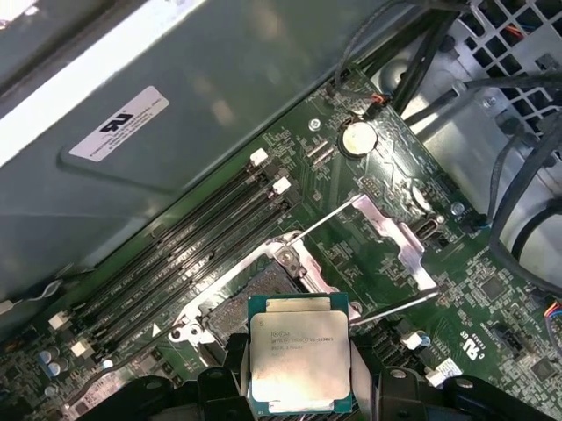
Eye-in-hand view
Question: At what distance from the camera does the cpu at pixel (x=299, y=363) appear? I need it in millimetres. Number only.
Answer: 151

Question: How far is point (x=29, y=24) located from the cpu at pixel (x=299, y=363)? I need it in millimetres. Number only.
Answer: 144

Question: Between point (x=207, y=379) and point (x=156, y=403), what's the distance? I need it in millimetres. Number only.
Answer: 16

Question: What's the depth of point (x=25, y=217) in this frame? I need it in millimetres. Number only.
Answer: 110

Question: Depth to point (x=348, y=405), please. I need it in millimetres. Number only.
Answer: 151

Question: Roughly how far is point (x=154, y=264) from point (x=25, y=217) in the actual scene? I need it in millimetres. Number only.
Answer: 104

Question: Find the depth of point (x=29, y=24). I need it in millimetres. Number only.
Answer: 63

